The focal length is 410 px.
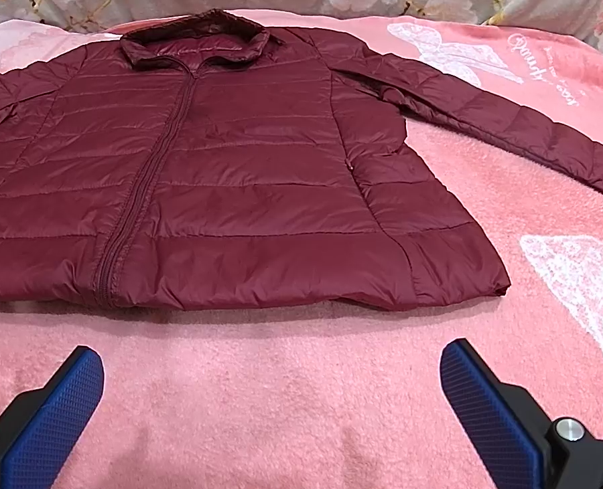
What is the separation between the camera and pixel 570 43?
712 millimetres

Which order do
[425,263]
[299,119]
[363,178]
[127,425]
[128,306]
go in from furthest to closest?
[299,119] > [363,178] > [425,263] > [128,306] > [127,425]

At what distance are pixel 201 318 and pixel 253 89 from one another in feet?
1.032

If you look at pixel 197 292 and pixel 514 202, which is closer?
pixel 197 292

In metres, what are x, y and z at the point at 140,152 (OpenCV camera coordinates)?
(-0.143, -0.082, 0.342)

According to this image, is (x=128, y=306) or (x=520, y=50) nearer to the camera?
(x=128, y=306)

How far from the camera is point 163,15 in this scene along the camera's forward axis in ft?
2.291

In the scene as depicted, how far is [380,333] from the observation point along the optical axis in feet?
0.824

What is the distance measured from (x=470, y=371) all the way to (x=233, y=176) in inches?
9.90

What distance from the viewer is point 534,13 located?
68.9 cm

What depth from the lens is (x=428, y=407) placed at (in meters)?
0.214

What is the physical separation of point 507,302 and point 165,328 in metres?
0.235

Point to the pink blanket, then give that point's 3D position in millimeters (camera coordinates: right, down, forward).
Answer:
[269, 393], at (-17, 82, 218)

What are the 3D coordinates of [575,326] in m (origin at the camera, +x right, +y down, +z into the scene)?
(0.204, 0.062, 0.253)

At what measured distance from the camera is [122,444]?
18.4 centimetres

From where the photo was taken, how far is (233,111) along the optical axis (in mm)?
422

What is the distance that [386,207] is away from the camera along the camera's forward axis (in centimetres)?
30.0

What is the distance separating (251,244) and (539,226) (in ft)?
0.854
